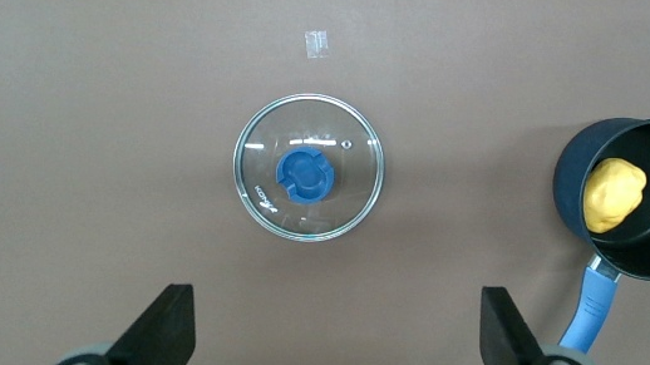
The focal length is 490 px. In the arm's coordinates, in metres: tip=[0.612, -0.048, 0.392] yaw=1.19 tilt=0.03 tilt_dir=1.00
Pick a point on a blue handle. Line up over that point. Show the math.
Blue handle: pixel (599, 287)
Where the gripper would land: (350, 133)
Offset right in the image: about 0.255 m
Offset up in the image: about -0.156 m
Image right, in the arm's axes = (cos(yaw), sin(yaw)) = (cos(1.19), sin(1.19)) = (0.372, 0.928)
Image up, in the arm's axes = (-sin(yaw), cos(yaw)) = (-0.928, 0.372)
Move = offset right * image right + offset up * image up = 0.255 * (0.372, 0.928) + (-0.156) * (-0.928, 0.372) = (0.240, 0.179) m
New position = tip + move = (0.612, -0.048) + (0.240, 0.179) = (0.852, 0.131) m
Distance to move = sqrt(0.240^2 + 0.179^2) = 0.299 m
Lined up to begin with (within 0.02 m)? 0.299 >= 0.02, so no
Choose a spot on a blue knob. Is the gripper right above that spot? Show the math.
Blue knob: pixel (306, 174)
Where the gripper would land: (350, 133)
Offset right in the image: about -0.046 m
Offset up in the image: about -0.036 m
Image right, in the arm's axes = (cos(yaw), sin(yaw)) = (cos(1.19), sin(1.19)) = (0.372, 0.928)
Image up, in the arm's axes = (-sin(yaw), cos(yaw)) = (-0.928, 0.372)
Move = offset right * image right + offset up * image up = -0.046 * (0.372, 0.928) + (-0.036) * (-0.928, 0.372) = (0.016, -0.056) m
New position = tip + move = (0.612, -0.048) + (0.016, -0.056) = (0.628, -0.104) m
Distance to move = sqrt(0.016^2 + (-0.056)^2) = 0.058 m
Lined up (within 0.02 m)? 0.058 >= 0.02, so no
